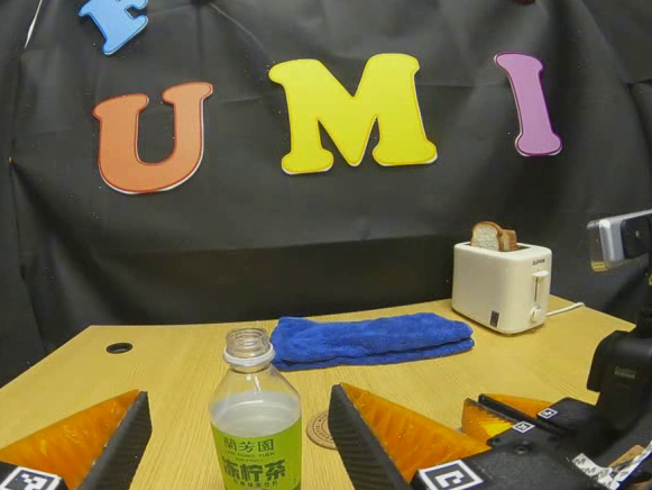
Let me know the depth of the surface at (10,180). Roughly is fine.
61cm
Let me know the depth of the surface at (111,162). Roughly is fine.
67cm
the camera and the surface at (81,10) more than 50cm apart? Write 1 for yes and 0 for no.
1
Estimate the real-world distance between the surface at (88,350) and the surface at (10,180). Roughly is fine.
53cm
